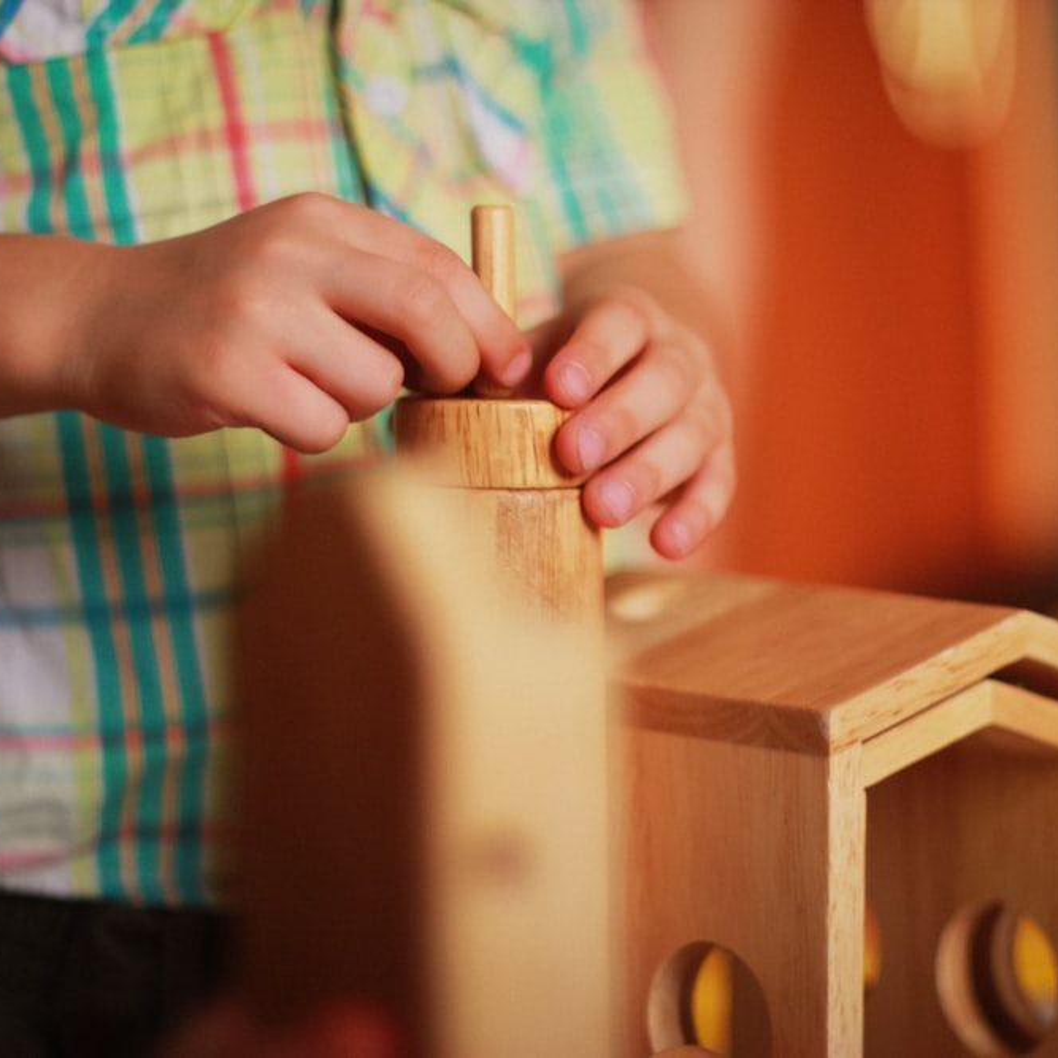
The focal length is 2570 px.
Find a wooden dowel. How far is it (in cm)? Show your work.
Location: (494, 253)
Edge pixels: (487, 207), (509, 318)
Span in pixels = √((509 − 487)² + (318 − 207)²) = 113 px
True span ≈ 2.7 cm
Depth = focal length × true span / span in pixels = 2570 × 2.7 / 113 = 61.4 cm
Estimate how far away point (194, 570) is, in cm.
71.6
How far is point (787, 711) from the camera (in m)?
0.60
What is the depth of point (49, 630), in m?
0.71
